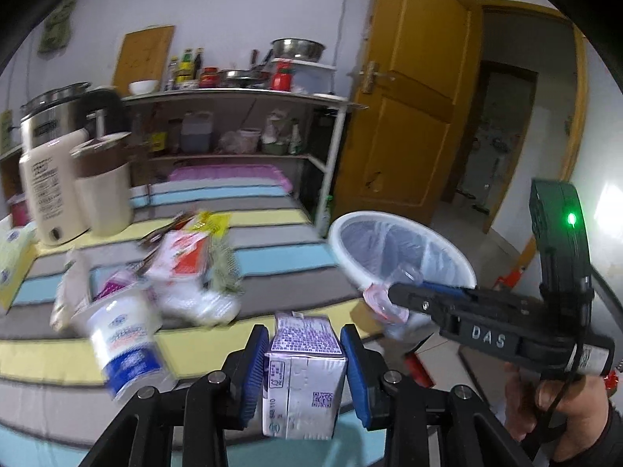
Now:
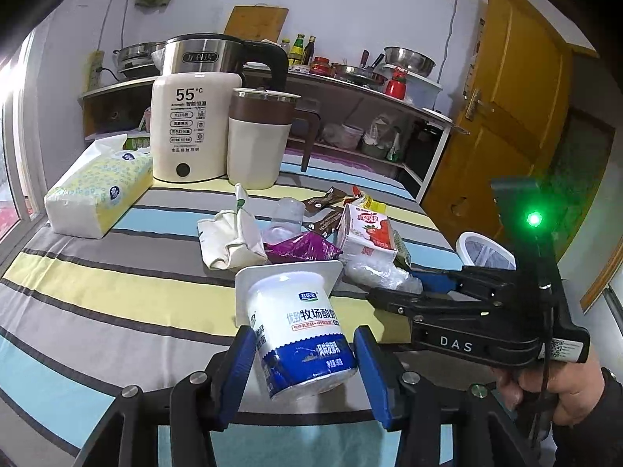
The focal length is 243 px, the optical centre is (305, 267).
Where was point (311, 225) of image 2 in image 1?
[140, 263]
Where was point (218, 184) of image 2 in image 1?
[82, 240]
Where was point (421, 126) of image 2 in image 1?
[321, 112]
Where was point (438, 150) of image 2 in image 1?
[336, 132]
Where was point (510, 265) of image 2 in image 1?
[412, 235]
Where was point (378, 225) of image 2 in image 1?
[191, 248]
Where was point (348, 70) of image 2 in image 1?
[230, 75]
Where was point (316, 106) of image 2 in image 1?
[209, 119]
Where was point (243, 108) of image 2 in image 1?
[81, 166]
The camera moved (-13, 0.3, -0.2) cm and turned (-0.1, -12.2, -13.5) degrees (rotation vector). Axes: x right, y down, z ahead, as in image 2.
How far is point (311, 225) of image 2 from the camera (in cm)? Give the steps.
In image 1: (140, 263)
Lens distortion: too large to triangulate
Depth ≈ 25.2 cm
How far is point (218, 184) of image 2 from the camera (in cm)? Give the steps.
In image 1: (82, 240)
Lens distortion: too large to triangulate
Depth ≈ 31.2 cm
